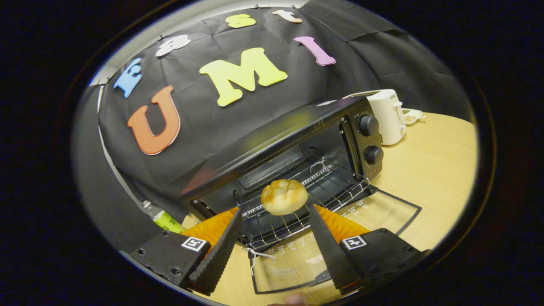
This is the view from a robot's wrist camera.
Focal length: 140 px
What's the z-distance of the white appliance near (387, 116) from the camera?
Looks like 23.9 centimetres.

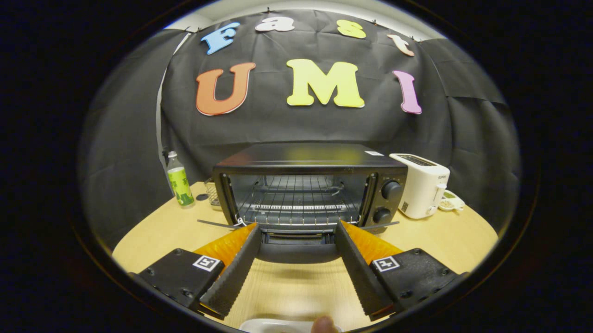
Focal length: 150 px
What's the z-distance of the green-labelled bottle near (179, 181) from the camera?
Looks like 34.2 centimetres.

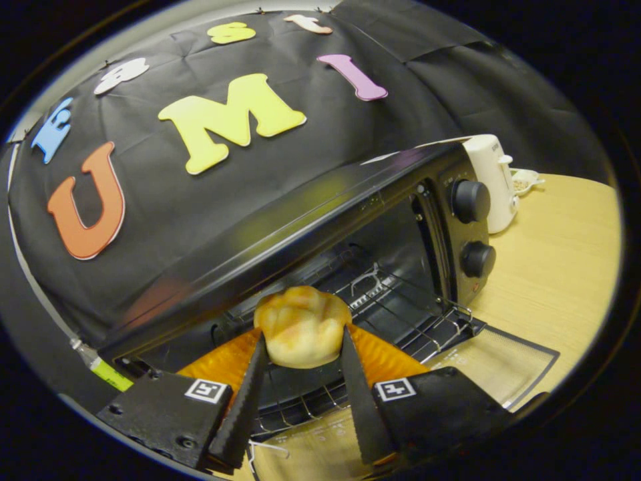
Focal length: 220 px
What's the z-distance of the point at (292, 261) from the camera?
Looks like 8.7 centimetres.

